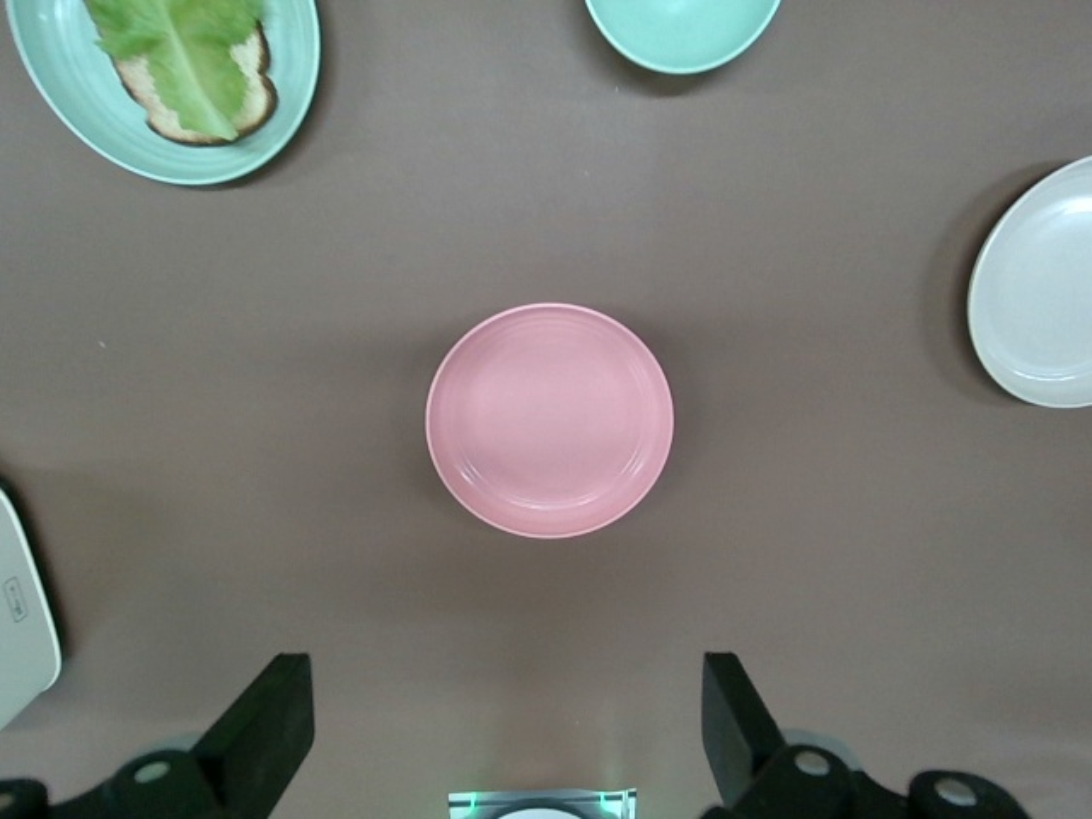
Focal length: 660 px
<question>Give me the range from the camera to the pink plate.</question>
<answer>From the lens, the pink plate is about 551 mm away.</answer>
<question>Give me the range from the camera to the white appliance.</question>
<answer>From the lens, the white appliance is about 549 mm away.</answer>
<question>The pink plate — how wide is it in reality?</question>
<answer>The pink plate is roughly 198 mm across.</answer>
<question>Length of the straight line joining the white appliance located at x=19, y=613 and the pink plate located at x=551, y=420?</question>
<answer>The distance separating the white appliance and the pink plate is roughly 474 mm.</answer>
